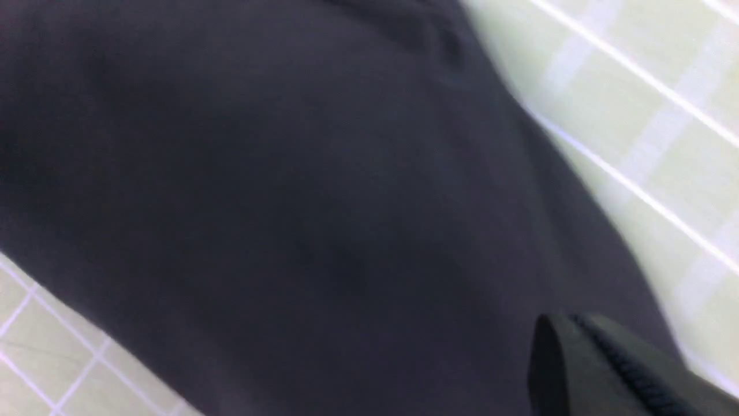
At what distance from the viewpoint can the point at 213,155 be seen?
0.251 meters

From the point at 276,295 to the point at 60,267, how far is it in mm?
116

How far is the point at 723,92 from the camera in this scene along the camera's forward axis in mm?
218

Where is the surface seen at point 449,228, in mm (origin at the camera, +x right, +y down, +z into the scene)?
(31, 5, 236)

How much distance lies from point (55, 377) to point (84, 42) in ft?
0.567

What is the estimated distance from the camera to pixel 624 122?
8.85 inches

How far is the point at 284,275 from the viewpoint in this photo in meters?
0.250

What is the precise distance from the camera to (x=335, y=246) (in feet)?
0.805

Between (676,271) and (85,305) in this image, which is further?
(85,305)

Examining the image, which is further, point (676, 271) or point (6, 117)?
point (6, 117)

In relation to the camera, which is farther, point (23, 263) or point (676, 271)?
point (23, 263)

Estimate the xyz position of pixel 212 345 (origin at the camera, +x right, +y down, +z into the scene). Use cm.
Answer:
(-8.2, 6.3, 25.8)

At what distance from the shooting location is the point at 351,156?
0.241 meters

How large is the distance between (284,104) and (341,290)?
0.091m

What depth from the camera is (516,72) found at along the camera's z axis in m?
0.230

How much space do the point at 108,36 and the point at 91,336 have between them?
0.151 meters

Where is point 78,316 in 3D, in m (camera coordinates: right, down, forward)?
(-0.155, 0.051, 0.270)

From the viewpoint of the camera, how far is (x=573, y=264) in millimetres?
232

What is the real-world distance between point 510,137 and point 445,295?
0.077 meters

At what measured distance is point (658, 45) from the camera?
221 mm

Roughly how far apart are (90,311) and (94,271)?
21 millimetres
